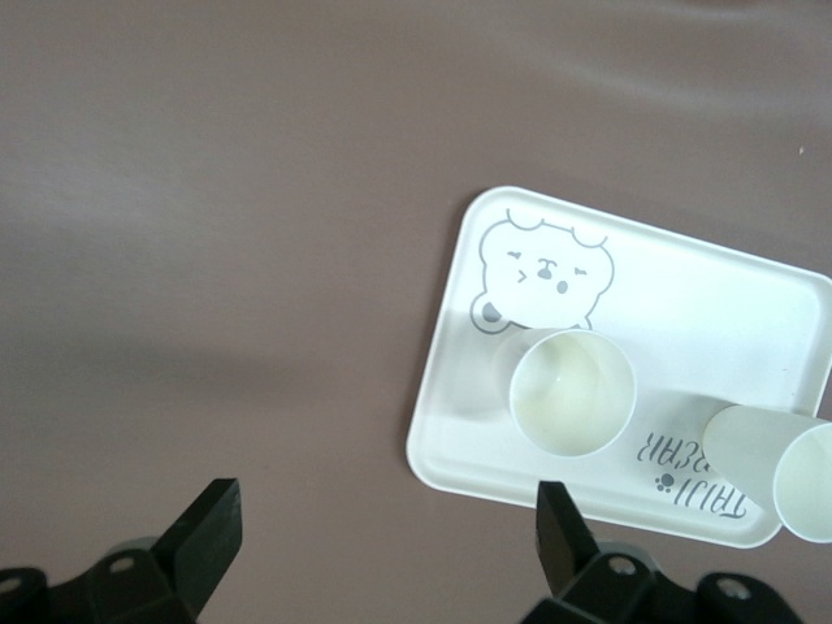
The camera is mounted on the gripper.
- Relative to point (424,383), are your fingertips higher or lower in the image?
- lower
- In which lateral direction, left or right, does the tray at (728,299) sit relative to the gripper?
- right
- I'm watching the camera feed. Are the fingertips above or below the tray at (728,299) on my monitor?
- below
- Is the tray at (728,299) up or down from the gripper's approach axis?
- up
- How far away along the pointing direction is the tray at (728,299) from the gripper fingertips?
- around 0.225m
